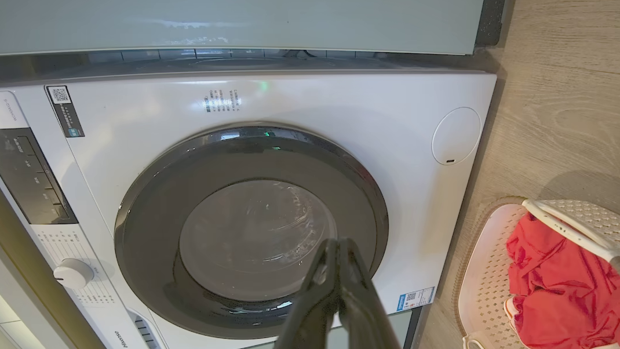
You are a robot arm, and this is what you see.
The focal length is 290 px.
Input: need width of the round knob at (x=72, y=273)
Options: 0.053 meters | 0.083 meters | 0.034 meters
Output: 0.053 meters
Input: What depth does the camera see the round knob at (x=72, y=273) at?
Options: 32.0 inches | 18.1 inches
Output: 18.1 inches
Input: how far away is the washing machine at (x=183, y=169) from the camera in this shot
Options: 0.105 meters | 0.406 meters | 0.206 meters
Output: 0.406 meters
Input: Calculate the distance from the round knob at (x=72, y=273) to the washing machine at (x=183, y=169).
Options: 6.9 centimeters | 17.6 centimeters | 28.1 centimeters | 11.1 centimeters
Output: 28.1 centimeters
